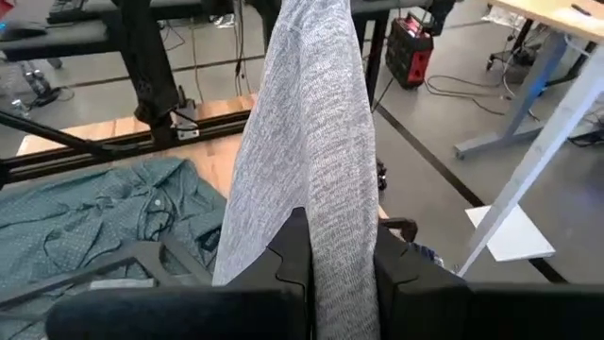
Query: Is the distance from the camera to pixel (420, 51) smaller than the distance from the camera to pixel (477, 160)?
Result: No
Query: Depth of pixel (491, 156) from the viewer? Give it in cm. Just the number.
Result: 192
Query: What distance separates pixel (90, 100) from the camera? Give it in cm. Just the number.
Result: 232
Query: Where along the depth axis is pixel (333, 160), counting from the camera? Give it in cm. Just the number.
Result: 8
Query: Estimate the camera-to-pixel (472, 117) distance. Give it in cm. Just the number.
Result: 222
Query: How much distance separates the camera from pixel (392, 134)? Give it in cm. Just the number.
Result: 206
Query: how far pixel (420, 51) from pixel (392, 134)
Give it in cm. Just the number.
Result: 69
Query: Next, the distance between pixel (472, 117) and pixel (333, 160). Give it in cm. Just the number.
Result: 251
